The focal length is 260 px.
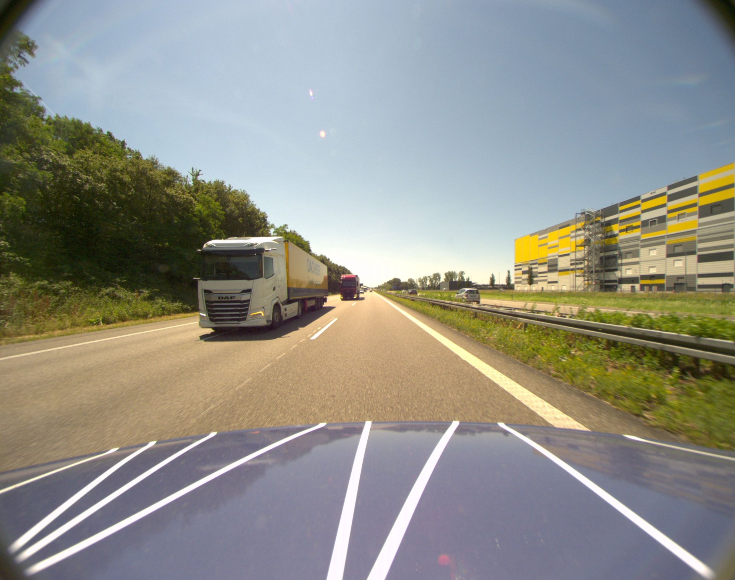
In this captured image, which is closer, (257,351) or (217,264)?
(257,351)

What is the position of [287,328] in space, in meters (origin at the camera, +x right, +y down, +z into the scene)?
(-3.66, 1.60, 11.57)

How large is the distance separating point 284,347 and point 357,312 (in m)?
11.3

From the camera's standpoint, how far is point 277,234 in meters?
56.2

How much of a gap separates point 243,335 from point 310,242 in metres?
66.2

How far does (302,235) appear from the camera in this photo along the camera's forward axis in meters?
67.5

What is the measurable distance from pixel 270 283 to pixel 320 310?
11.4 metres

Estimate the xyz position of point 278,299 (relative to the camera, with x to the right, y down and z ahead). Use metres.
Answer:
(-3.85, 0.28, 11.02)

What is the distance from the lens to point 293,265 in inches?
520

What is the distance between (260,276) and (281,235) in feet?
163

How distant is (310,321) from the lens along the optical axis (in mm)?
14041

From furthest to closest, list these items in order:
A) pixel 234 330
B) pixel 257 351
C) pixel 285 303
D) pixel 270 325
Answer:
pixel 285 303, pixel 270 325, pixel 234 330, pixel 257 351

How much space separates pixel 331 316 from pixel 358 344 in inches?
336

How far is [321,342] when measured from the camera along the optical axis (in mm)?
8232

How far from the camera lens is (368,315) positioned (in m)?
15.9

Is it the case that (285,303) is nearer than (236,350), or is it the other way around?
(236,350)

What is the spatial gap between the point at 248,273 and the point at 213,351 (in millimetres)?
5029

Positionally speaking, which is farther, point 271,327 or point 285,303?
point 285,303

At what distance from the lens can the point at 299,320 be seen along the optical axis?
47.6ft

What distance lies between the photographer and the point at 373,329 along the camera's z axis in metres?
10.8

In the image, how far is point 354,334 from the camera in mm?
9592

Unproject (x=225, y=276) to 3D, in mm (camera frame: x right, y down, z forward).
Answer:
(-5813, -679, 10462)

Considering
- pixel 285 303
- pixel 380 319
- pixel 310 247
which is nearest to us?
pixel 285 303
